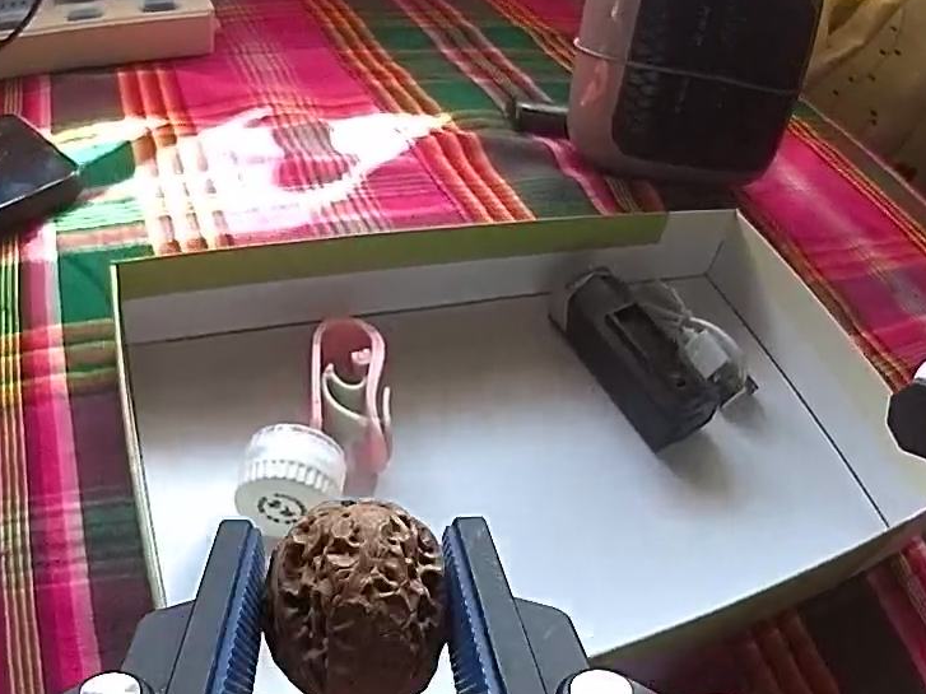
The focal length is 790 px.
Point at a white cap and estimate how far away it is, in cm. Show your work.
Pixel: (287, 471)
Edges: (239, 472), (343, 493)
Apparent size = √((343 - 239)² + (493 - 472)²) = 106 px
Actual size ≈ 2.6 cm
Distance from the camera = focal length · actual size / apparent size = 790 · 2.6 / 106 = 19.4 cm
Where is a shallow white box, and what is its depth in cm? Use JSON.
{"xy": [808, 312], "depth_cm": 25.7}
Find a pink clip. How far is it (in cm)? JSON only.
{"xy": [349, 389], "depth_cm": 22.7}
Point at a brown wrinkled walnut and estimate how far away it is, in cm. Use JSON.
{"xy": [356, 609], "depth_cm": 10.0}
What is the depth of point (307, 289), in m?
0.253
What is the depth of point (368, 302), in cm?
26.4
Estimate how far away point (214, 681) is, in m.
0.083
